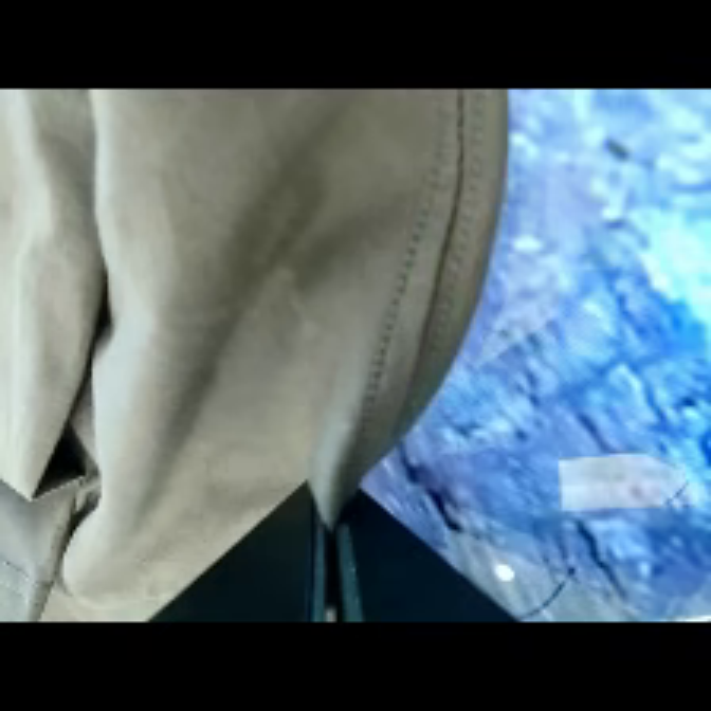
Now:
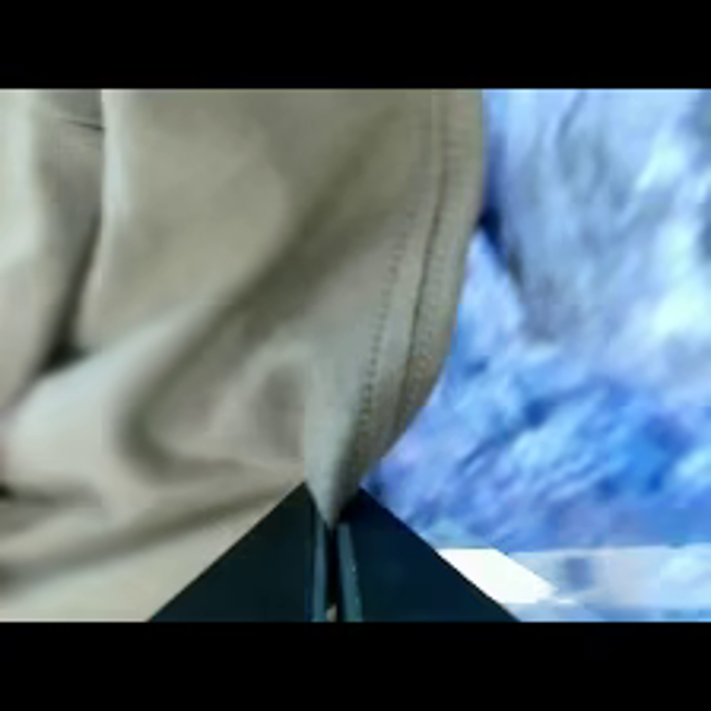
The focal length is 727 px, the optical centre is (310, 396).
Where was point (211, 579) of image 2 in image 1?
on the gripper
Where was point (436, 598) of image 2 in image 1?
on the gripper
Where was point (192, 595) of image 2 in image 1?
on the gripper
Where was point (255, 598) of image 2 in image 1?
on the gripper
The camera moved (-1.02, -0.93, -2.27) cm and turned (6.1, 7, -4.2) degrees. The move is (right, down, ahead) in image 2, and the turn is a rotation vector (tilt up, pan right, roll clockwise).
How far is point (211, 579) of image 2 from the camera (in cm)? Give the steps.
Match in image 1: it moves with the camera, so can't triangulate
Estimated depth ≈ 11.3 cm
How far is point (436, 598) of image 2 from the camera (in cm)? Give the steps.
Match in image 1: it moves with the camera, so can't triangulate
Estimated depth ≈ 10.7 cm
